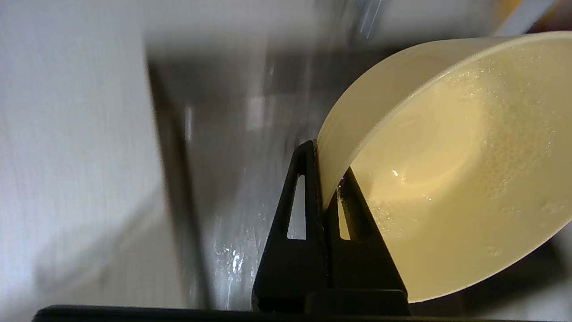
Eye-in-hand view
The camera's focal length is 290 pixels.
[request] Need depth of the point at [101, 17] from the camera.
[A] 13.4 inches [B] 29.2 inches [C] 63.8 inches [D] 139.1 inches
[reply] A
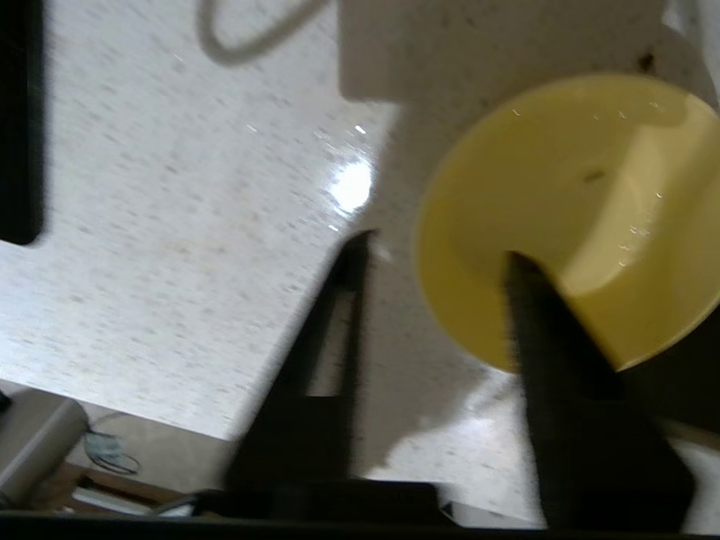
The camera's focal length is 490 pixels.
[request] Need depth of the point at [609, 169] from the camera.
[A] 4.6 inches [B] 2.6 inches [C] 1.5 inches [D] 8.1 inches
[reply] D
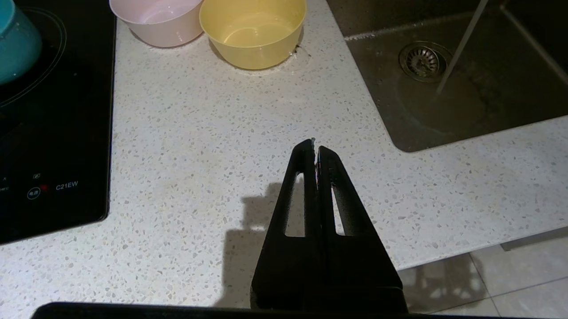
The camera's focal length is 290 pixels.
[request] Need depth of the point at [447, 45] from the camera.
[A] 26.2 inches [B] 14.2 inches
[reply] A
